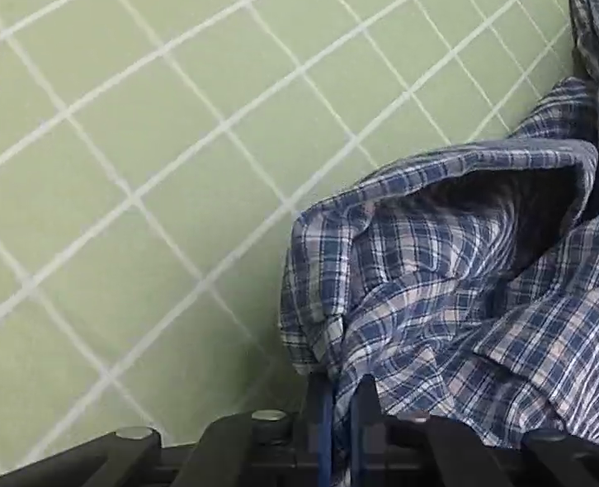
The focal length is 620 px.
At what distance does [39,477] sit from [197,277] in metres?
0.137

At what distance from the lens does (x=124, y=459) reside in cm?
8.7

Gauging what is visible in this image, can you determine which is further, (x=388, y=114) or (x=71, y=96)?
(x=388, y=114)

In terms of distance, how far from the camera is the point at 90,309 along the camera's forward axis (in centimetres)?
19.3

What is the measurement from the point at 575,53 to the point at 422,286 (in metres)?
0.298

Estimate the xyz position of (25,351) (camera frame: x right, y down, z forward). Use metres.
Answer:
(-0.086, 0.033, 0.179)

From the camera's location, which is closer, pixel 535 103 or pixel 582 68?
pixel 535 103

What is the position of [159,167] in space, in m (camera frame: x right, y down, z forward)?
(-0.050, -0.027, 0.216)

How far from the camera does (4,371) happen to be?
174mm

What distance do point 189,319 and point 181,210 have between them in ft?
0.125

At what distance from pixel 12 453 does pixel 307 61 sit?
19.4 centimetres

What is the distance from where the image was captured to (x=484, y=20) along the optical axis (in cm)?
34.0

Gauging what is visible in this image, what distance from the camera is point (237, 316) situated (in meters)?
0.220

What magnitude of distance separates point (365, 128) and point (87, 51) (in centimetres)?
12.5

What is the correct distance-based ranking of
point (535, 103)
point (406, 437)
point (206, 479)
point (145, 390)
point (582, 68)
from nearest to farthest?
point (206, 479) → point (406, 437) → point (145, 390) → point (535, 103) → point (582, 68)

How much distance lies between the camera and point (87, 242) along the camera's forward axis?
0.647 ft

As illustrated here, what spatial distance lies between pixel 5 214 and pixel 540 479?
6.75 inches

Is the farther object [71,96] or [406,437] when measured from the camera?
[71,96]

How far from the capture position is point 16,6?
0.650ft

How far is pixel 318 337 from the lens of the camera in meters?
0.149

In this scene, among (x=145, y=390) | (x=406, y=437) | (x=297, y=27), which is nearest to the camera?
(x=406, y=437)

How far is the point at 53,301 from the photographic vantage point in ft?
0.615

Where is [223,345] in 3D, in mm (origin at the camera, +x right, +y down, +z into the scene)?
(-27, 36, 215)
